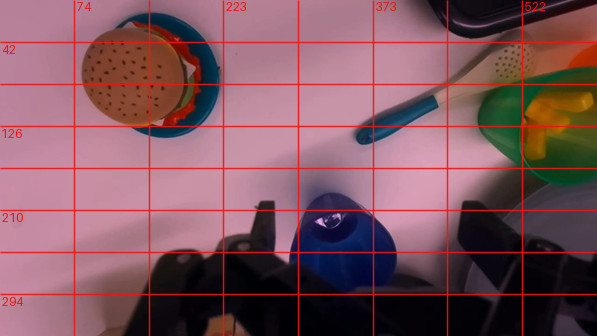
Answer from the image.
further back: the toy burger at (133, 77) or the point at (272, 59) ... the point at (272, 59)
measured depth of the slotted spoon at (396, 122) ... 29.1 cm
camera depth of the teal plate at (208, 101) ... 28.5 cm
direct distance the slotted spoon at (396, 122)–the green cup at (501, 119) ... 7.7 cm
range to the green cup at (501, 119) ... 25.2 cm
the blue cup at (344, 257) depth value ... 30.6 cm
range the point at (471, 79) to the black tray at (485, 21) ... 4.5 cm
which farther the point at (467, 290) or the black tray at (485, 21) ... the point at (467, 290)
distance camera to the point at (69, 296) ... 34.3 cm
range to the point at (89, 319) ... 35.0 cm
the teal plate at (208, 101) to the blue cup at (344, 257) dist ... 18.0 cm
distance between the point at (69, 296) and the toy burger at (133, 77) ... 25.2 cm
